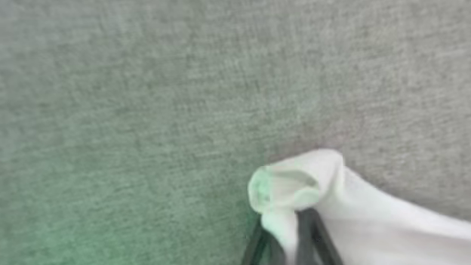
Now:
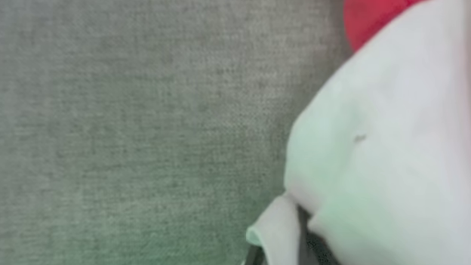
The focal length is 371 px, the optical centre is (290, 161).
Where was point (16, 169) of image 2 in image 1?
out of view
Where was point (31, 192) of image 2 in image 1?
out of view
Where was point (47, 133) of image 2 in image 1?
out of view
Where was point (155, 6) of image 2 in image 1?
out of view
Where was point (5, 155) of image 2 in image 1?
out of view
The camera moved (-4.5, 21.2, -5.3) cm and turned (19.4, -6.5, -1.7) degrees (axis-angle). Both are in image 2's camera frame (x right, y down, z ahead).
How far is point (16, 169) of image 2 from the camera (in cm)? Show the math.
Match in image 1: out of view, so can't triangulate
Depth ≈ 9.4 cm
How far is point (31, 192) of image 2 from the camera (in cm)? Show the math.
Match in image 1: out of view, so can't triangulate
Depth ≈ 9.4 cm
